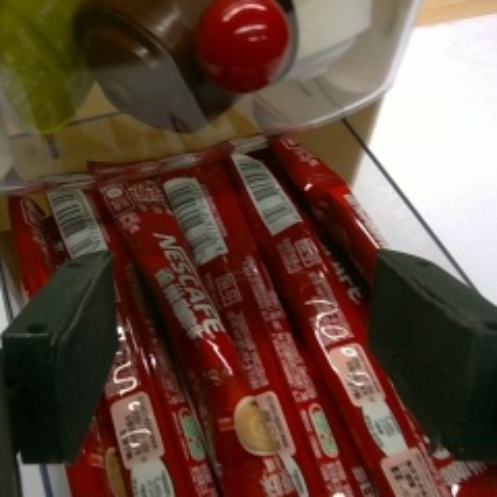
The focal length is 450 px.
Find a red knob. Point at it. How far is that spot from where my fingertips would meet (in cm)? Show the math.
Where the fingertips would meet: pixel (247, 278), depth ≈ 11.4 cm
Red knob: pixel (243, 38), depth ≈ 7.8 cm
Forward = object depth - fingertip depth = 7.8 - 11.4 = -3.6 cm
Right of the fingertips ≈ -0.4 cm
Down from the fingertips ≈ -4.4 cm
Total distance = √(forward² + right² + down²) = √((-3.6)² + (-0.4)² + (-4.4)²) = 5.7 cm
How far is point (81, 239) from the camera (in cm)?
14.4
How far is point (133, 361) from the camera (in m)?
0.123
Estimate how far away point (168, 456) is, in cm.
11.0
